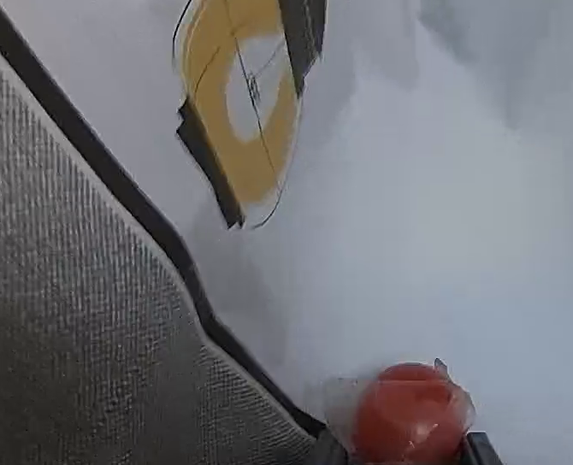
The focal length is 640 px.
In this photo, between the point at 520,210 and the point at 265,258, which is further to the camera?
the point at 520,210

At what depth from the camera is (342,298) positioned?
191mm

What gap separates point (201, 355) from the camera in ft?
0.48

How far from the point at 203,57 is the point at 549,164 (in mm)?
143

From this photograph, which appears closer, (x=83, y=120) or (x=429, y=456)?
(x=83, y=120)

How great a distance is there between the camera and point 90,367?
11.3cm

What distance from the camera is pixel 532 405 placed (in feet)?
0.57

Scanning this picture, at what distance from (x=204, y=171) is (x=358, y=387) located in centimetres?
8.3

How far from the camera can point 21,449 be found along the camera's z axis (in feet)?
0.33

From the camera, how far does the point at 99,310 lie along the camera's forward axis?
0.11m

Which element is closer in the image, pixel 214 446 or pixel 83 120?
pixel 83 120

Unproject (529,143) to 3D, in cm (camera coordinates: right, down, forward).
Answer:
(8.9, -3.5, 22.3)

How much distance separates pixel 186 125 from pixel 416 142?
0.12 meters

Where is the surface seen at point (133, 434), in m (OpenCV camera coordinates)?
(-0.033, 0.041, 0.126)

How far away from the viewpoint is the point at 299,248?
0.18 meters

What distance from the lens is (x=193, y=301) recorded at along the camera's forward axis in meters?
0.14

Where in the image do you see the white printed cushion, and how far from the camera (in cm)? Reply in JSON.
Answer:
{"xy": [512, 150], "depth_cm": 22.4}
